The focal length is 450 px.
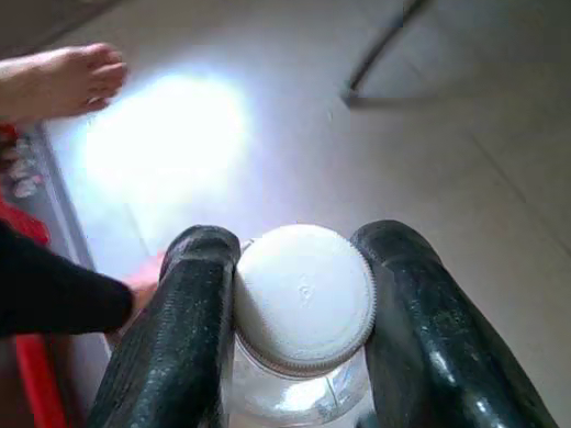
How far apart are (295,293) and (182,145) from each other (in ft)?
2.670

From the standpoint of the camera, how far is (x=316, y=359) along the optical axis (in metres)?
0.076

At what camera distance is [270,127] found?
83.6 cm

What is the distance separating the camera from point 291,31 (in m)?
0.895

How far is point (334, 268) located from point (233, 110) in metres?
0.813

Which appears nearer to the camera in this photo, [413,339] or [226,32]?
[413,339]

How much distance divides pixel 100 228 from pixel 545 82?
2.850 feet

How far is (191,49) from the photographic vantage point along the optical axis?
3.029ft

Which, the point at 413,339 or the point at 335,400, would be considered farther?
the point at 335,400

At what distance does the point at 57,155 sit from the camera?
2.942 ft

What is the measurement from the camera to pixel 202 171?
82.9 centimetres

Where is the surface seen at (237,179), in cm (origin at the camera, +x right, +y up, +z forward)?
(-8.9, 6.4, 81.3)

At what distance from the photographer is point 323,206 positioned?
778mm

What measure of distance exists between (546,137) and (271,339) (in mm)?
864

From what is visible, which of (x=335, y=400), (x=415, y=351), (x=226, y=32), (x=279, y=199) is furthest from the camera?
(x=226, y=32)

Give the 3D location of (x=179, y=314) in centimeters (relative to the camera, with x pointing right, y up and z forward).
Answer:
(-1.5, -1.5, 6.3)

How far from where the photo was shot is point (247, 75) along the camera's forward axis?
879mm

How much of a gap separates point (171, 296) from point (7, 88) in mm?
464

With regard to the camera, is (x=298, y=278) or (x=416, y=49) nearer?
(x=298, y=278)

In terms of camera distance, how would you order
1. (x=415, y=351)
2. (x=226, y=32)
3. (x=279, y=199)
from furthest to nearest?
(x=226, y=32)
(x=279, y=199)
(x=415, y=351)

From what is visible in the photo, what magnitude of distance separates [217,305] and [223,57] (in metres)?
0.906

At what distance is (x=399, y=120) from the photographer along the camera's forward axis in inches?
32.18

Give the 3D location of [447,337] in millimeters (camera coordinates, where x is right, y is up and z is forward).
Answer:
(22, -17, 60)
